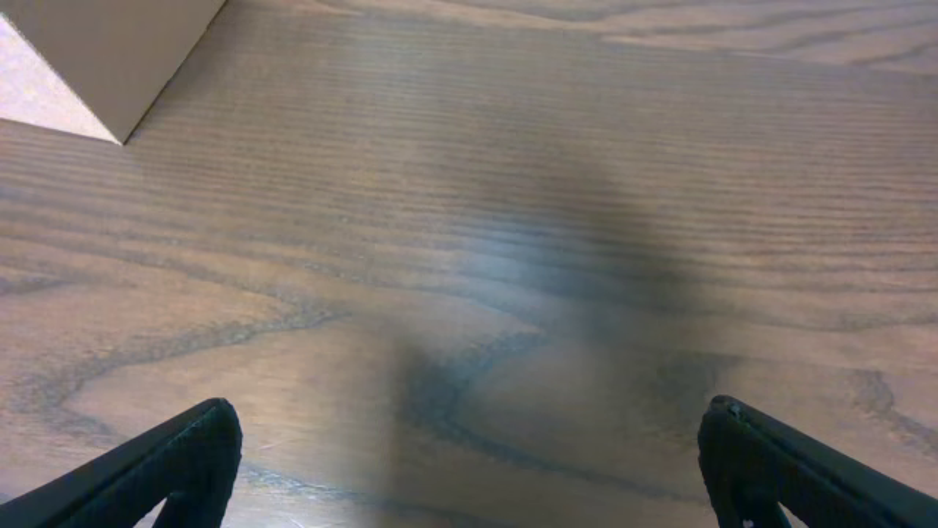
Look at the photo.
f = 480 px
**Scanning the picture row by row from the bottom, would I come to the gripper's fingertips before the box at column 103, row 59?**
yes

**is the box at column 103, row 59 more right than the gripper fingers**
no

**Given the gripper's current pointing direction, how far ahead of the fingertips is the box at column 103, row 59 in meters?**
0.148 meters

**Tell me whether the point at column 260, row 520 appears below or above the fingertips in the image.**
below

